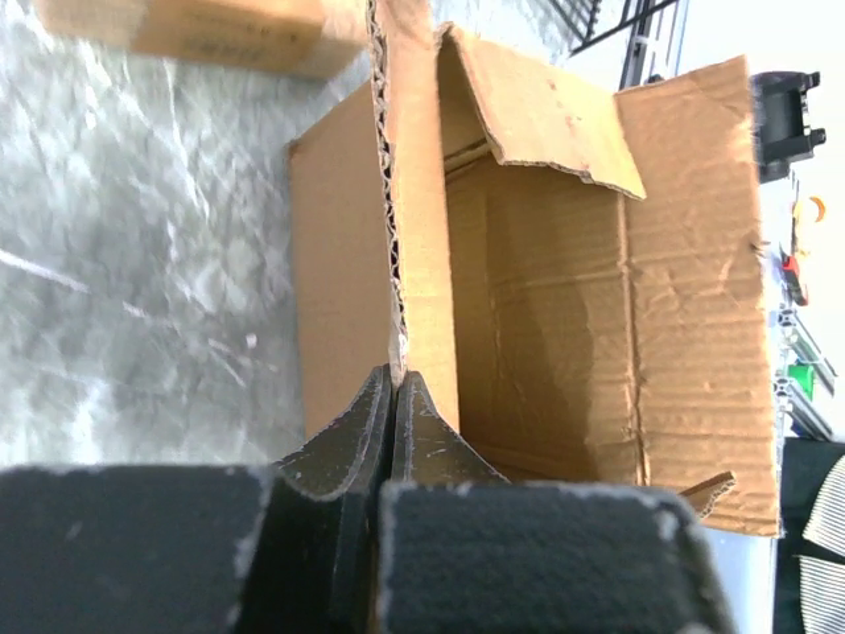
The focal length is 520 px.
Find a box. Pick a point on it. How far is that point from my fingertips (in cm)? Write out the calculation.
Where the fingertips would meet: at (400, 381), depth: about 14.9 cm
Box: at (520, 234), depth: about 28.2 cm
Ahead = object depth - fingertip depth = 28.2 - 14.9 = 13.3 cm
Right of the fingertips: about 6.0 cm
Down from the fingertips: about -6.4 cm
Straight-line distance = sqrt(ahead^2 + right^2 + down^2) = sqrt(13.3^2 + 6.0^2 + (-6.4)^2) = 15.9 cm
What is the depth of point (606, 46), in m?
0.52
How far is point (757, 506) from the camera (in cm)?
21.9
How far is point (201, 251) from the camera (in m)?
0.25
